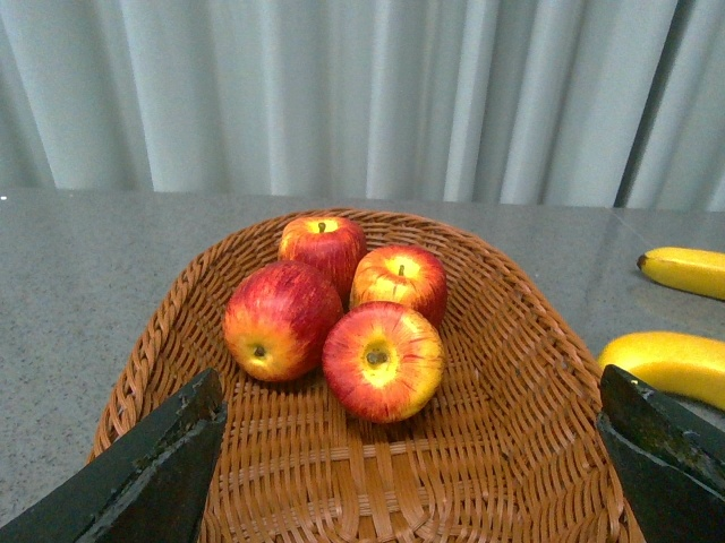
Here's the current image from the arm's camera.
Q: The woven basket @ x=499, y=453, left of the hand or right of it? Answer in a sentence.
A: In this image, the woven basket @ x=499, y=453 sits on the gripper's right.
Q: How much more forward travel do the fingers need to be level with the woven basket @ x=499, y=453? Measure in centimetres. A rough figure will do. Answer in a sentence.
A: For the fingertips to be even with the woven basket @ x=499, y=453, the arm must advance 9 cm.
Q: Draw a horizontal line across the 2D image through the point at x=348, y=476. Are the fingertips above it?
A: Yes.
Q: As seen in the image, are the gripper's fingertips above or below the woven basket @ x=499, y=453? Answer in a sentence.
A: In the image, the gripper's fingertips are above the woven basket @ x=499, y=453.
